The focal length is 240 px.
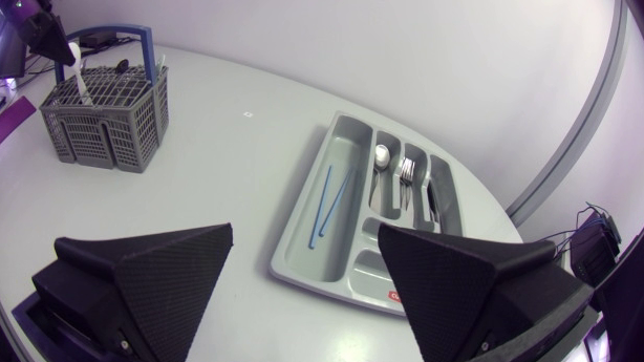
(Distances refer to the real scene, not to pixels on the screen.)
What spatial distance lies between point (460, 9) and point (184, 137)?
2.418 feet

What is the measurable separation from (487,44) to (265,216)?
71.3 cm

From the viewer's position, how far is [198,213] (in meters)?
0.290

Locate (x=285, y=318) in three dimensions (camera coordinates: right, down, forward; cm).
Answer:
(-3.8, 15.6, 23.6)

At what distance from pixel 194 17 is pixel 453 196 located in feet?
3.014

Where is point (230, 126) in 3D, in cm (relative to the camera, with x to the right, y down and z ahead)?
(-18.1, -10.7, 43.7)

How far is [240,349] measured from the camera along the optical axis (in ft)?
0.636

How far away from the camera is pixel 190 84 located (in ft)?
1.671

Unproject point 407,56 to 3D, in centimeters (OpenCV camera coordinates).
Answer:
(24.4, -34.3, 56.9)

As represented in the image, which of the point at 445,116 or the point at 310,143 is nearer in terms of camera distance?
the point at 310,143

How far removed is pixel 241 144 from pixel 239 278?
247 mm

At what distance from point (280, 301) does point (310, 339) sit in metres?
0.057

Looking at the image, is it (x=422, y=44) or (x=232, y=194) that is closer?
(x=232, y=194)

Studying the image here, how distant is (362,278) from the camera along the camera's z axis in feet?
0.967

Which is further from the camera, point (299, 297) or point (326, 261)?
point (326, 261)

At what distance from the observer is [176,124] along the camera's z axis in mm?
394

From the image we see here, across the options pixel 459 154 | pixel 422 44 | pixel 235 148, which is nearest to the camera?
pixel 235 148

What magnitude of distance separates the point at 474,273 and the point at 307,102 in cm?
60.0

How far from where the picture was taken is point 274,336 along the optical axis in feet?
0.709

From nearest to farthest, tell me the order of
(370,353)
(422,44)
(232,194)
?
(370,353), (232,194), (422,44)

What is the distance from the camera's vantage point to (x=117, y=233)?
0.722 feet

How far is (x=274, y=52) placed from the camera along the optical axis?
0.642 m

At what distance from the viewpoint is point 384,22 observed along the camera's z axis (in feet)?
1.710
